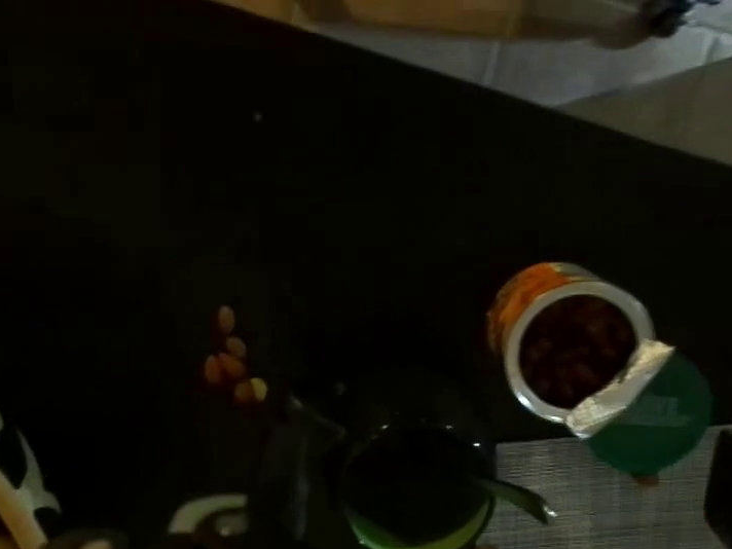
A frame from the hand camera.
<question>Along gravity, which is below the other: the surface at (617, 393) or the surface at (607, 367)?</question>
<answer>surface at (607, 367)</answer>
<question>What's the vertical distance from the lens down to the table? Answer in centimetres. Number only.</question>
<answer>47</answer>
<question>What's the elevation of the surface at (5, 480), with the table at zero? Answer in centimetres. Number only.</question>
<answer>16</answer>
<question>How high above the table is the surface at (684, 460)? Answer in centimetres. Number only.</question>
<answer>0</answer>
